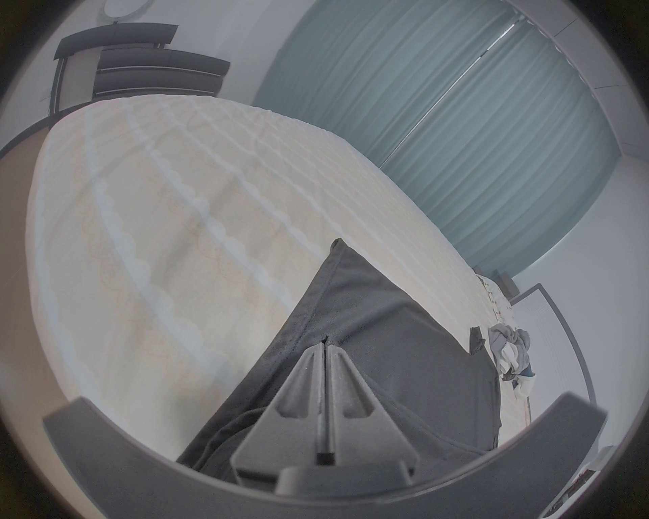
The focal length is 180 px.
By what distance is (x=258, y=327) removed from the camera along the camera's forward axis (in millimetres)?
124

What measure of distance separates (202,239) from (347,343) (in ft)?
0.512

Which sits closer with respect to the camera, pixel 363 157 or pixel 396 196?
pixel 396 196

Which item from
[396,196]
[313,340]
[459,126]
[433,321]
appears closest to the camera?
[313,340]

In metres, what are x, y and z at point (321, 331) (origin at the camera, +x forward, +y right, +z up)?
(0.140, -0.002, -0.060)

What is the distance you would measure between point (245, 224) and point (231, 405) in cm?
15.7

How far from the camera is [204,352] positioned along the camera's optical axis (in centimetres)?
9.2

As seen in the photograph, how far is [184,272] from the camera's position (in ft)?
0.363

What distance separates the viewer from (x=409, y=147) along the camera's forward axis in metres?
1.238

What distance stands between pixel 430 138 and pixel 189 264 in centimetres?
173.7

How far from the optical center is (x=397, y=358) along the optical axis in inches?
6.62

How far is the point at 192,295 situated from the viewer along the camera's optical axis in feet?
0.350

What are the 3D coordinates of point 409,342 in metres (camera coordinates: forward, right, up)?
(0.195, 0.106, -0.103)

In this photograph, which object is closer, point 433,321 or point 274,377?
point 274,377

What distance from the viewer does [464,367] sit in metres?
0.243

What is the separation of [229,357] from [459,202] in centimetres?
178.2

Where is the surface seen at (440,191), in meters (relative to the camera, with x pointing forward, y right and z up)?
(1.286, 0.998, 0.591)

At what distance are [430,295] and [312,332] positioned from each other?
12.24 inches

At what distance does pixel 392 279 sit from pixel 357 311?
0.136 meters

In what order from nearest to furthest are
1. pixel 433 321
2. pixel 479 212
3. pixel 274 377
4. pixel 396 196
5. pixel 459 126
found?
pixel 274 377, pixel 433 321, pixel 396 196, pixel 459 126, pixel 479 212

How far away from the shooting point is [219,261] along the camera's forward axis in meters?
0.134

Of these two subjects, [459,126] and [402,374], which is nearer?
[402,374]

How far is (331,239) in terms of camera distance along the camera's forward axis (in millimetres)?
245
